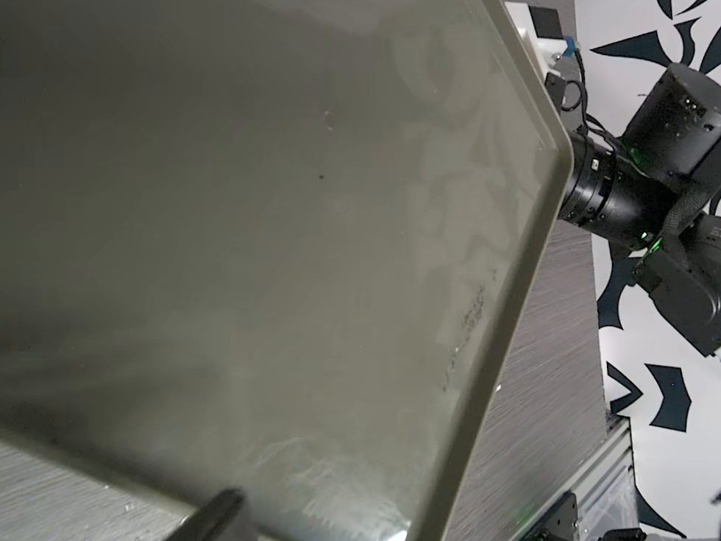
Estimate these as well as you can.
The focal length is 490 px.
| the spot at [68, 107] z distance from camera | 4 inches. |
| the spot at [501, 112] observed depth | 8 inches. |
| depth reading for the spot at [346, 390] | 6 inches. |
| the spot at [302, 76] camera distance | 5 inches. |
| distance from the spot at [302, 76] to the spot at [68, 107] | 2 inches. |
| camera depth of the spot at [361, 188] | 6 inches. |
